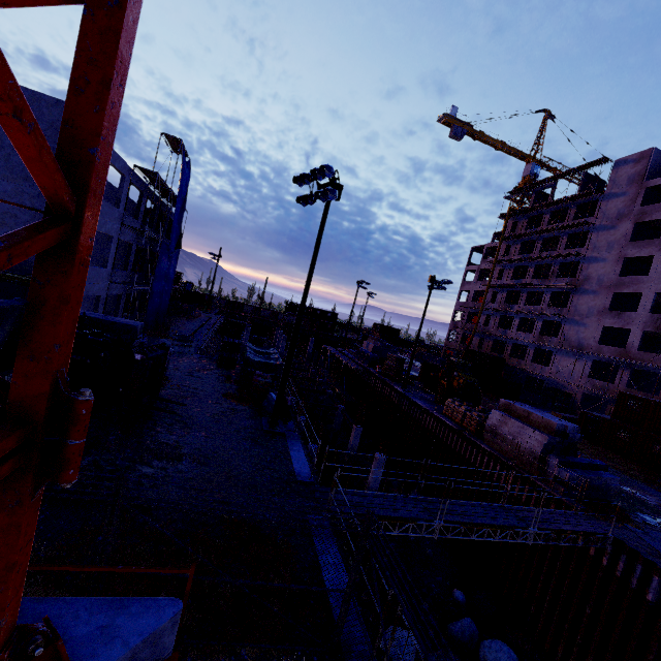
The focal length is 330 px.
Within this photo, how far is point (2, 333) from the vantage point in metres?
1.67

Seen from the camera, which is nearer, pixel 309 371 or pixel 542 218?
pixel 309 371

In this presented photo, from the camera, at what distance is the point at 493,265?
54.1 meters

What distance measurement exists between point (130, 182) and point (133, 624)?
25.7 metres

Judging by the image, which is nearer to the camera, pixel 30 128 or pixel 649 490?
pixel 30 128

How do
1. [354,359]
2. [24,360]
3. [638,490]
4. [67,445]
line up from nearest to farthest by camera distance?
[24,360] → [67,445] → [638,490] → [354,359]

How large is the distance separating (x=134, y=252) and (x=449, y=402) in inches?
1094

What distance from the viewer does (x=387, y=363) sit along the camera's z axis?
36688mm

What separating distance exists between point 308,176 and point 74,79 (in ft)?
44.3

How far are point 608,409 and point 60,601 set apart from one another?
46323mm

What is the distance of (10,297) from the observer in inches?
501

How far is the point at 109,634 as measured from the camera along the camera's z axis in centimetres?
322

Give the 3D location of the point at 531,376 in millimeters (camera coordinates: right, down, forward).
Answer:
(28586, 6540, 47031)

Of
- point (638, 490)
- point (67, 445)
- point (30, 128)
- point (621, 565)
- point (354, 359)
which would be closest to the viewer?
point (30, 128)

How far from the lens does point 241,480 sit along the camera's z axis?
1038cm

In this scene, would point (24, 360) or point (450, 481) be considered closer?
point (24, 360)

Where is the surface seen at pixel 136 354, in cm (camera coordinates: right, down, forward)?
(-694, 87, 1185)

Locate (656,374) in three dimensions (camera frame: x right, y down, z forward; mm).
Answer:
(38390, 5171, 38938)

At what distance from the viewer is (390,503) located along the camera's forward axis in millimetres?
11203

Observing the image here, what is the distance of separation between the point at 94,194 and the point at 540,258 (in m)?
56.5

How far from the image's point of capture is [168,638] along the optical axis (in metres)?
3.58

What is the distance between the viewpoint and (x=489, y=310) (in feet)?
184

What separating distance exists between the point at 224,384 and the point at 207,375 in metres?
1.70
